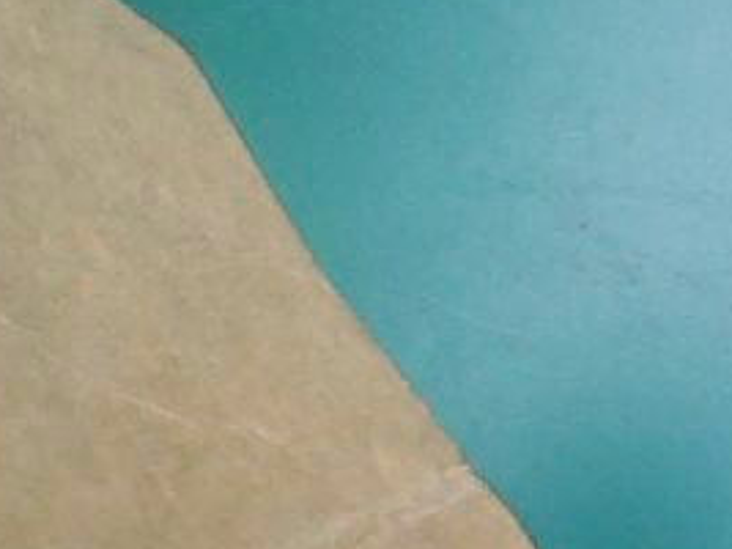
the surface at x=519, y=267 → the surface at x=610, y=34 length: 4 cm
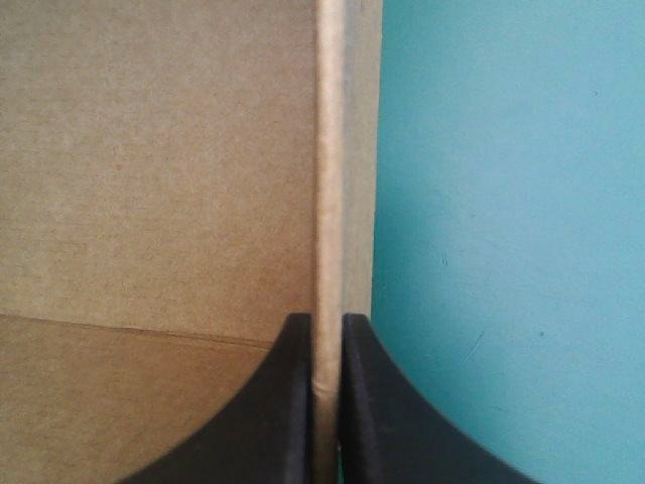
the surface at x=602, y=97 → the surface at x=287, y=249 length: 28 cm
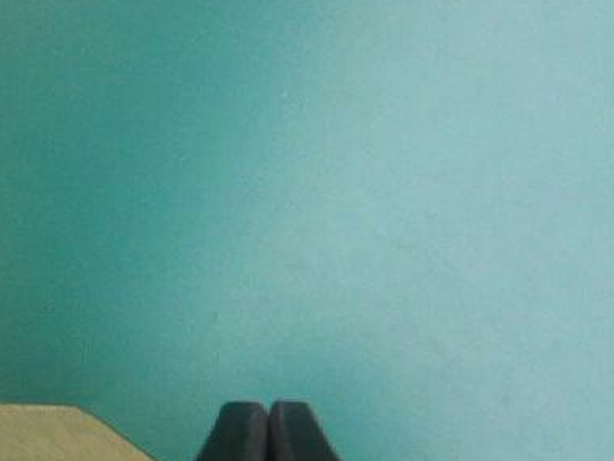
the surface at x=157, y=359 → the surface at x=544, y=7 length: 19 cm
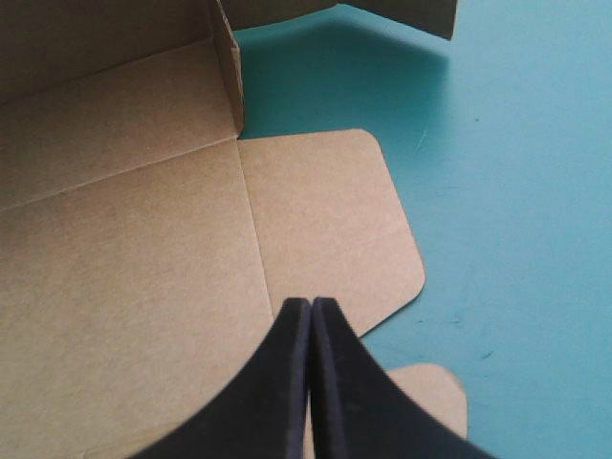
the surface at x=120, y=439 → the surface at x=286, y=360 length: 24 cm
